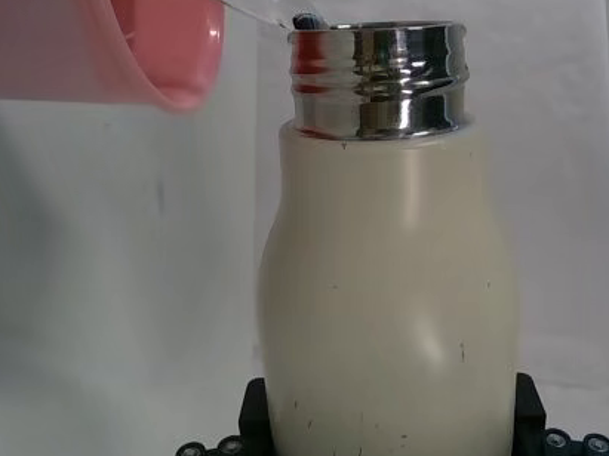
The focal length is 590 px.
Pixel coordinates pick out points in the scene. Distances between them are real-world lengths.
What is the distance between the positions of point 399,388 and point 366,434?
0.57 inches

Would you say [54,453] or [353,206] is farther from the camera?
[54,453]

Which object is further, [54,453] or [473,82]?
[473,82]

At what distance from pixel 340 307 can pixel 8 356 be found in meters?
0.12

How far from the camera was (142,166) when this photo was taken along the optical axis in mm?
269

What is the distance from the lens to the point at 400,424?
0.13 m

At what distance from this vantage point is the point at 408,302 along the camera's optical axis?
0.399ft

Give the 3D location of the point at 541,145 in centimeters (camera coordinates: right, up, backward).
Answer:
(20.7, 7.2, -48.8)

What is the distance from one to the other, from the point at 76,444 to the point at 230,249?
0.17m

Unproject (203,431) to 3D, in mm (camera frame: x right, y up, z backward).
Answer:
(-56, -115, -341)

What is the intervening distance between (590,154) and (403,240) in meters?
0.43

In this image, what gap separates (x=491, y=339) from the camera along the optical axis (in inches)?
5.18

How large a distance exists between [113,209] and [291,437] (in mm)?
139

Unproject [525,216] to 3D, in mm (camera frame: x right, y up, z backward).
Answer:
(191, 10, -487)

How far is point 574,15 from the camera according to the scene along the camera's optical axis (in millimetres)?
489

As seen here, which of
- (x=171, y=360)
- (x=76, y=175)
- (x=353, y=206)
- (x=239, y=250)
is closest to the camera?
(x=353, y=206)

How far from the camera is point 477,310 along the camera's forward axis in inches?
5.01

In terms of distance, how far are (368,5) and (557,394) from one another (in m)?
0.39

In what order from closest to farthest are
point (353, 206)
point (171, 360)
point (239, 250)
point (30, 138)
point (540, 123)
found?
point (353, 206), point (30, 138), point (171, 360), point (239, 250), point (540, 123)

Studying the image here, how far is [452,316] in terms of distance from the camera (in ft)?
0.41

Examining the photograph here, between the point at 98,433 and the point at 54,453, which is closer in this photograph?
the point at 54,453

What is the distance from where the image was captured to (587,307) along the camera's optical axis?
46.8 centimetres

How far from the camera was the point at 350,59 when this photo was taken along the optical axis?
11.6 centimetres
